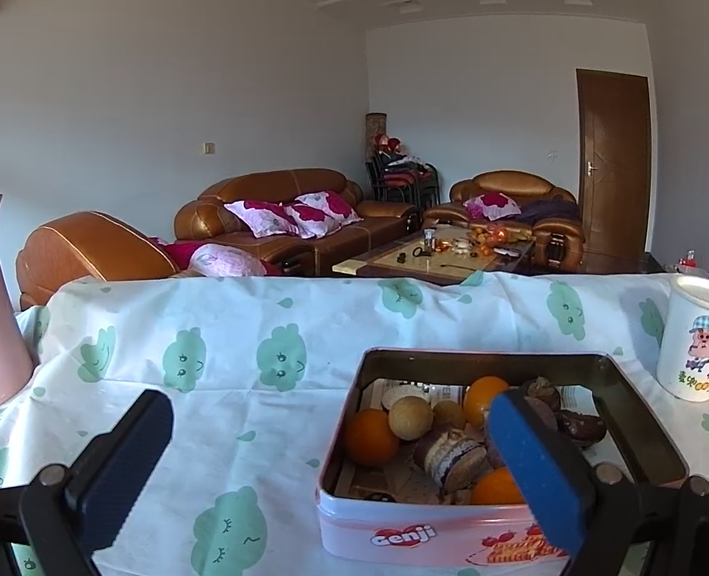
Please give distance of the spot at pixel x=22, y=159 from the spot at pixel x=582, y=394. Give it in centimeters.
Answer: 253 cm
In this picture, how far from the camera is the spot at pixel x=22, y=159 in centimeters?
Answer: 147 cm
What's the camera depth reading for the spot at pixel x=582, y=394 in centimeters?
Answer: 27 cm
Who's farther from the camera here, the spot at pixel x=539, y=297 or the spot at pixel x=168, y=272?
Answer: the spot at pixel x=168, y=272
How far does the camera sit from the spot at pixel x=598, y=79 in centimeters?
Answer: 316 cm
